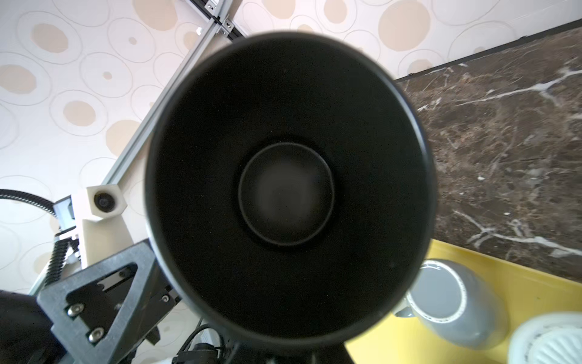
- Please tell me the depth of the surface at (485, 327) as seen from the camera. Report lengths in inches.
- 7.2 inches or so.
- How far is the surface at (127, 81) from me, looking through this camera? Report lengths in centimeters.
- Roughly 55.2 centimeters.
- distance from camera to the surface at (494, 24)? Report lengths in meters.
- I'd say 0.371 meters.
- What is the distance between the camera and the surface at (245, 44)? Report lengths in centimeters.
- 6.0 centimeters.
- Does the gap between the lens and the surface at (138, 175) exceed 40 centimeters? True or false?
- true
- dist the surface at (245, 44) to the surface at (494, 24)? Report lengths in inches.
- About 21.5 inches, straight-line.
